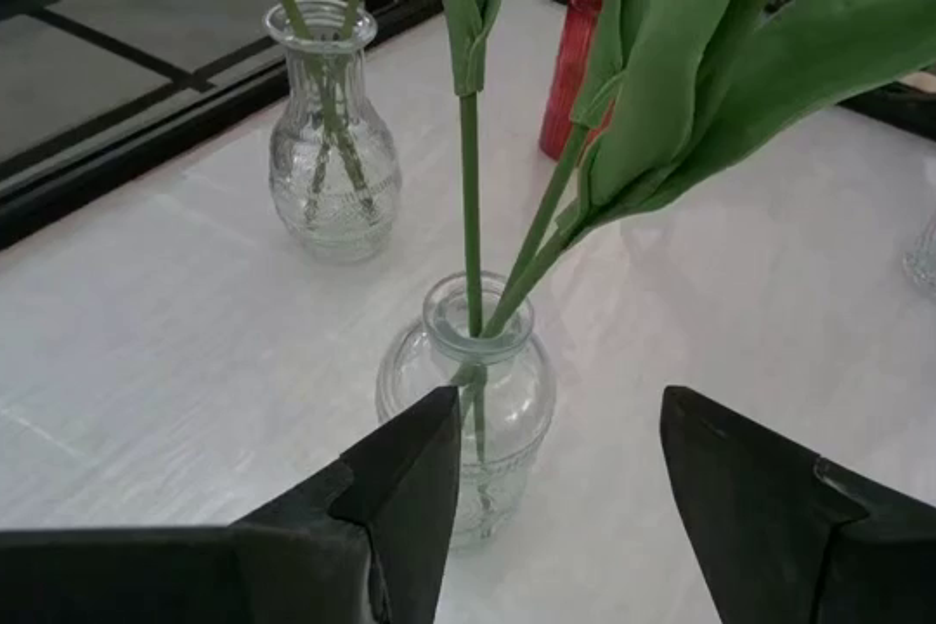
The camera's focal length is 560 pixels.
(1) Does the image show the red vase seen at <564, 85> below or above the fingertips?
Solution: In the image, the red vase seen at <564, 85> is above the fingertips.
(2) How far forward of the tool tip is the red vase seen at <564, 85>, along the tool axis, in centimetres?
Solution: Around 34.7 cm to go.
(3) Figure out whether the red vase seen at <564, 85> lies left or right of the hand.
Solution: That's right.
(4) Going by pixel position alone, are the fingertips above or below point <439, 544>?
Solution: The fingertips appear above point <439, 544> in the picture.
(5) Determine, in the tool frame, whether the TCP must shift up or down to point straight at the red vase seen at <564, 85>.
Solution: Move the gripper up.
